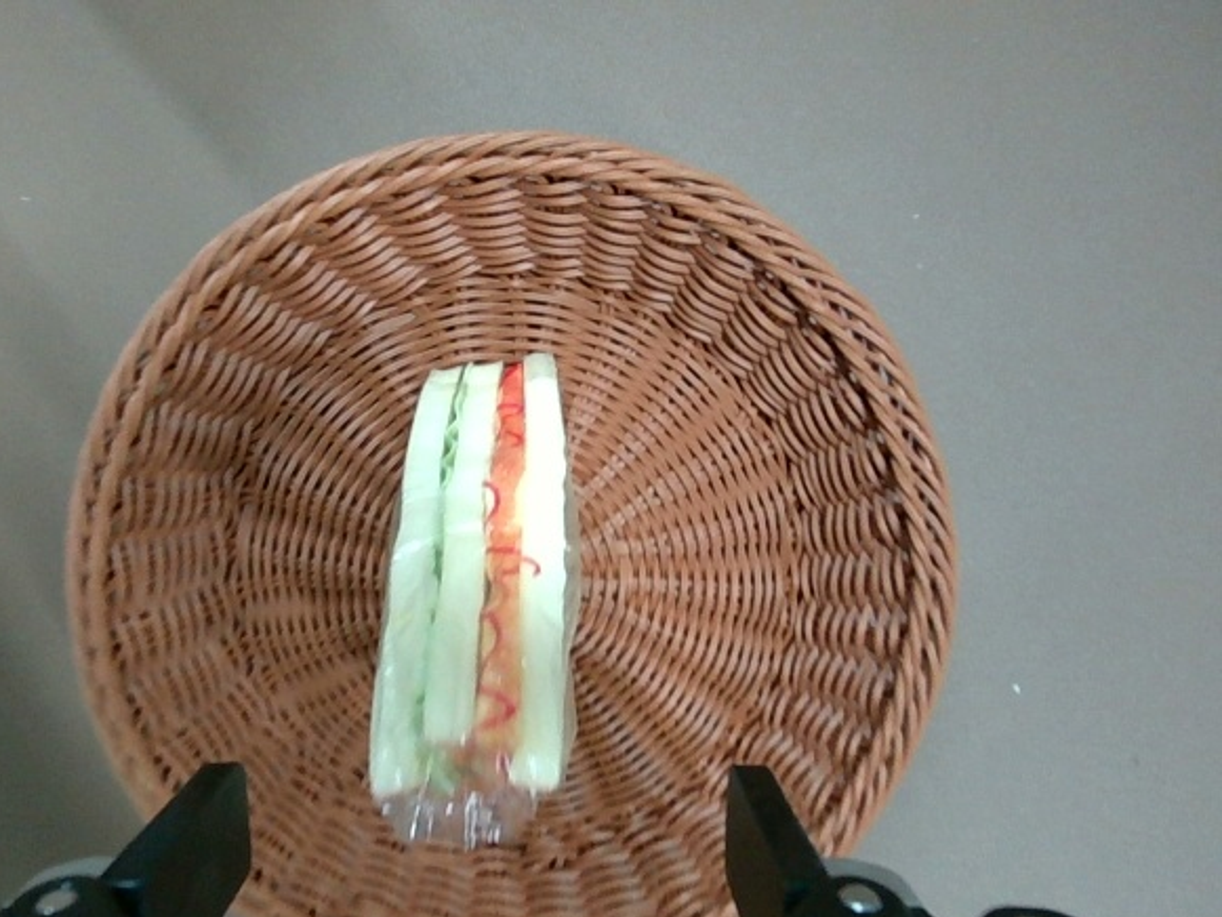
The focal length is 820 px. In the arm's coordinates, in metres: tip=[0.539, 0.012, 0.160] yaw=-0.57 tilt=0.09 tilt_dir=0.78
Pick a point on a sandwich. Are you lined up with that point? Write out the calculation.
Sandwich: at (480, 600)
Going straight down, the gripper lands at: (502, 706)
Gap right in the picture ~ -0.006 m
Gap up in the picture ~ 0.025 m
Picture right, in the arm's axes = (cos(yaw), sin(yaw)) = (cos(-0.57), sin(-0.57)) = (0.842, -0.540)
Picture up, in the arm's axes = (-sin(yaw), cos(yaw)) = (0.540, 0.842)
Move = gap right * picture right + gap up * picture up = -0.006 * (0.842, -0.540) + 0.025 * (0.540, 0.842) = (0.008, 0.024) m
New position = tip + move = (0.539, 0.012) + (0.008, 0.024) = (0.547, 0.036) m
Distance to move = sqrt(0.008**2 + 0.024**2) = 0.025 m
Lined up (within 0.02 m)? 0.025 >= 0.02, so no
